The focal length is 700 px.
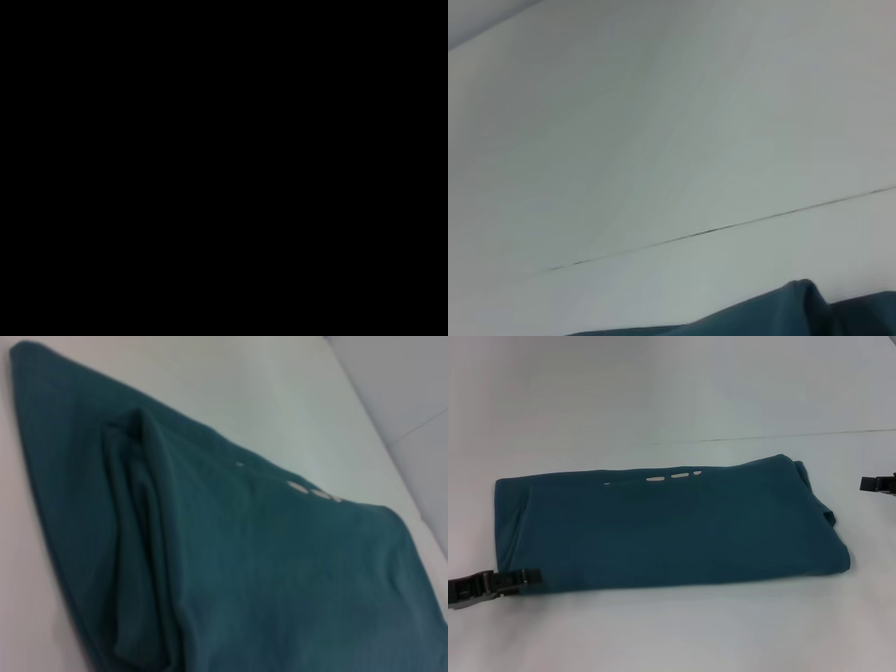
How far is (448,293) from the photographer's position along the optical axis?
23.97 inches

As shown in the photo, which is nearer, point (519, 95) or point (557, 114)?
point (557, 114)

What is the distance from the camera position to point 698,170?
1.737 feet

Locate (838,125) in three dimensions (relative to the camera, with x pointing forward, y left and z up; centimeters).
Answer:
(47.6, -10.9, 2.8)

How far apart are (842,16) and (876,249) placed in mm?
250

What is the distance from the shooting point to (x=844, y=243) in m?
0.40

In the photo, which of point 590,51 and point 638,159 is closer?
point 638,159

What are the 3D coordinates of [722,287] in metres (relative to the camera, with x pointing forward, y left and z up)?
(0.424, -0.031, -0.072)

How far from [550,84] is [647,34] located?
0.14 metres

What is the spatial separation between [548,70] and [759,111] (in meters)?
0.40

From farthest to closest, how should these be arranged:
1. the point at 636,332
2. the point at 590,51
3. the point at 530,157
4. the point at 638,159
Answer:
the point at 590,51 → the point at 530,157 → the point at 638,159 → the point at 636,332

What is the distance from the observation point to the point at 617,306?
467mm

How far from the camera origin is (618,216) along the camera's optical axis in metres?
0.55

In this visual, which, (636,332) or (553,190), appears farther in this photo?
(553,190)

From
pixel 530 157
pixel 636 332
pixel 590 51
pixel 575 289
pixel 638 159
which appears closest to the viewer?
pixel 636 332

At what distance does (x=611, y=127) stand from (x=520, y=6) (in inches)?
21.35

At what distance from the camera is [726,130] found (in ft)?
1.79

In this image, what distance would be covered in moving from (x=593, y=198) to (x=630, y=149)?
0.186 ft

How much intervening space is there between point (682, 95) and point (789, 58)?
0.337 feet

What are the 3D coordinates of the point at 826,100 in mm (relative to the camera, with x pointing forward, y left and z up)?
(503, -107, 47)

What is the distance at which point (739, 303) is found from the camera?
0.37 meters

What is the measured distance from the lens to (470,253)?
0.64 metres

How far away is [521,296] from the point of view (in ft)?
1.77
